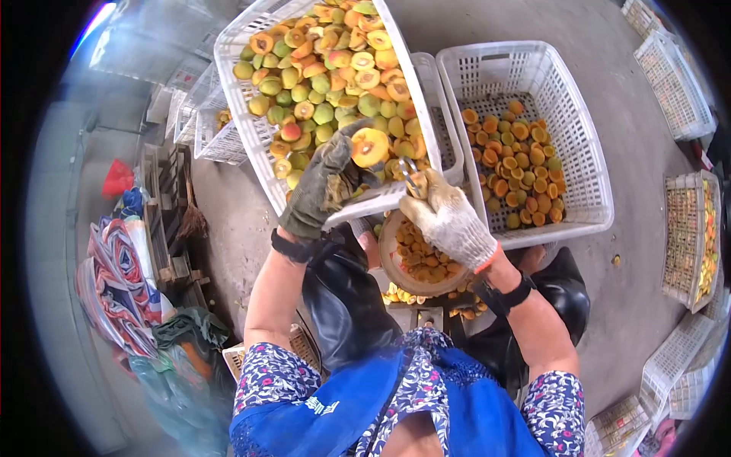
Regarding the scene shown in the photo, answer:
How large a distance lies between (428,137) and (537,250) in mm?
513

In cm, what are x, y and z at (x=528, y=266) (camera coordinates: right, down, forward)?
(43.2, 8.9, 59.3)

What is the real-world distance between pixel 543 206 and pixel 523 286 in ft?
1.65

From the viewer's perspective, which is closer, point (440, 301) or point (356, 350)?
point (356, 350)

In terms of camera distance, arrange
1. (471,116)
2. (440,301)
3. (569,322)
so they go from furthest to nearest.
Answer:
(440,301) → (471,116) → (569,322)

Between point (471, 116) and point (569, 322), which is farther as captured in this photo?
point (471, 116)

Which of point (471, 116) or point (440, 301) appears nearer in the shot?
point (471, 116)

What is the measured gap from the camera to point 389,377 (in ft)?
0.80

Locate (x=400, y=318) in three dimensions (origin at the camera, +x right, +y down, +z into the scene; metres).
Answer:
(0.069, 0.303, 0.828)

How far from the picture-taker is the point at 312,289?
0.41m

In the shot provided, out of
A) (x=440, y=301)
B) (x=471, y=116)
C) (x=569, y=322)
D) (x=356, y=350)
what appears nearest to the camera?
(x=569, y=322)

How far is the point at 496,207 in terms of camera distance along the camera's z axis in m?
0.68

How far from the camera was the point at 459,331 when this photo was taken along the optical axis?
0.47 m

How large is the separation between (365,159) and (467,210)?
14.0 centimetres

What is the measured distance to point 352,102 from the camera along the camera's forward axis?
1.489ft

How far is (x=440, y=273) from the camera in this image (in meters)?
0.64

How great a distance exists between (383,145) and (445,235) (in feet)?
0.44

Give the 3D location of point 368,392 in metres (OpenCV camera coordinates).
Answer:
(-0.015, 0.173, 0.217)

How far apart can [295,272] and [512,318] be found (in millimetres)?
303

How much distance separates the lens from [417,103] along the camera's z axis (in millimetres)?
307

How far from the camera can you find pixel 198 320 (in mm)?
964

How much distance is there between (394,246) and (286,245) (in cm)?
42.2

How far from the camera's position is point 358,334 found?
403 mm
